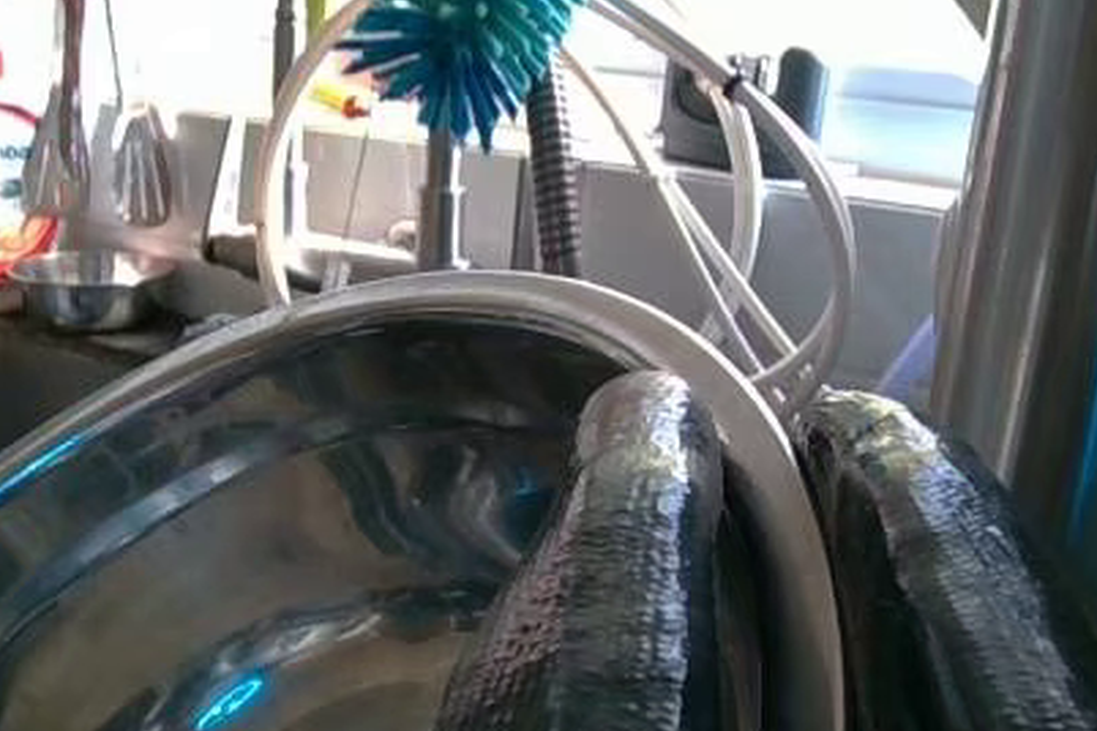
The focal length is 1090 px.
width check, the bowl at (91, 287) vs 13 cm: is it wider
True or false?
False.

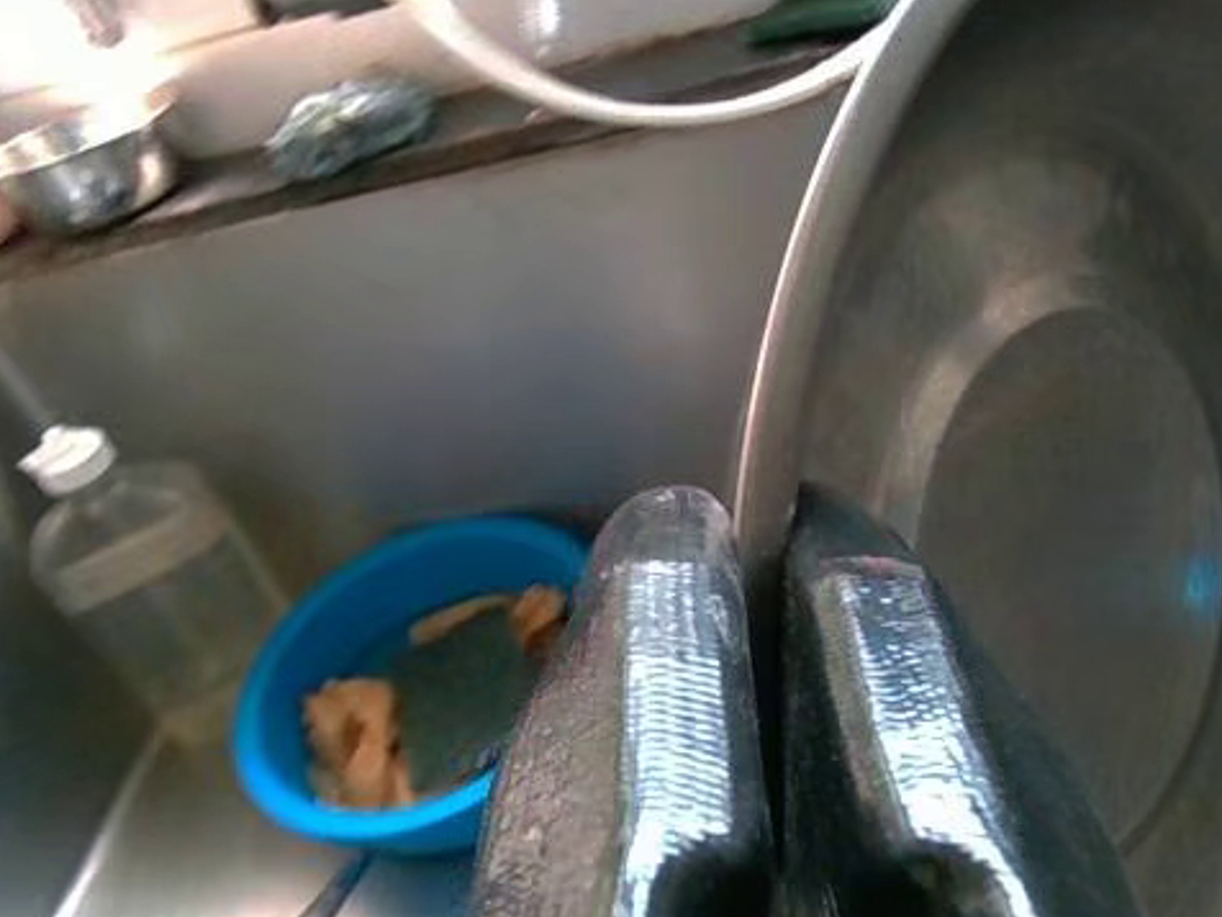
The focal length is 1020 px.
width check, the small steel bowl at (93, 168) vs 10 cm: is it wider
True or false?
False.

